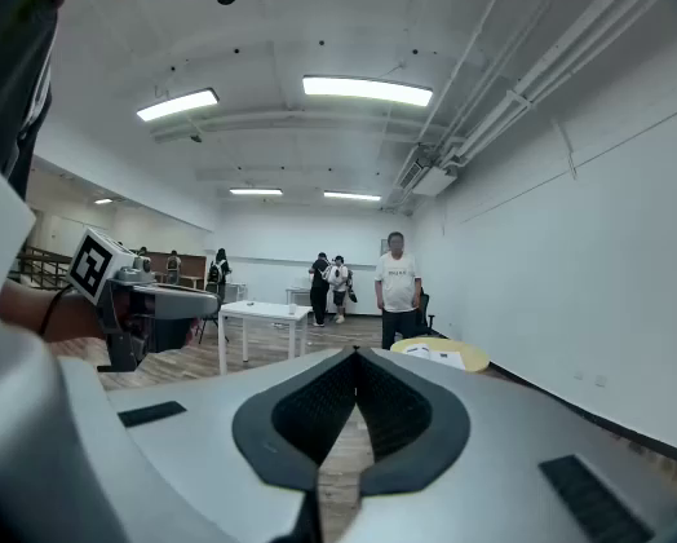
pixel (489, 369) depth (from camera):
2.0 meters
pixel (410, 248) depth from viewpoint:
5.2 meters
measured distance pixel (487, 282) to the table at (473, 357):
1.9 meters
